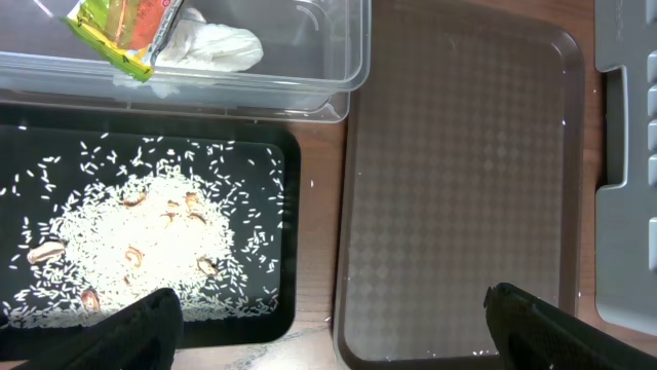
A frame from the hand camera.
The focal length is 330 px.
The gripper's remaining advance to be level with the black tray at (58, 126) is 20.5 cm.
From the hand's current position, the black tray at (58, 126) is to the left.
